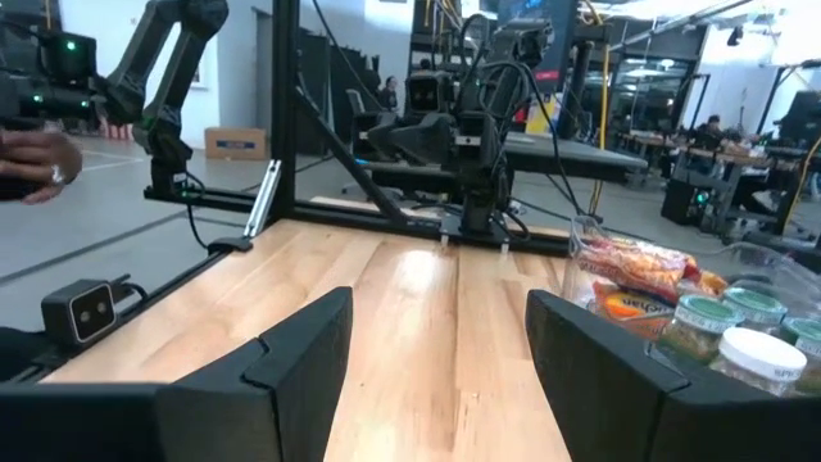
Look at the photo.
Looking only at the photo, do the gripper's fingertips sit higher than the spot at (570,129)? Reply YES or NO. NO.
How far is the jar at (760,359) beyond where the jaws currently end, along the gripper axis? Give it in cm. Still 11.2 centimeters.
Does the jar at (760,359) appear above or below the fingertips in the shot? In the shot, the jar at (760,359) is below the fingertips.
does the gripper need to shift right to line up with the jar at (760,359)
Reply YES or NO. YES
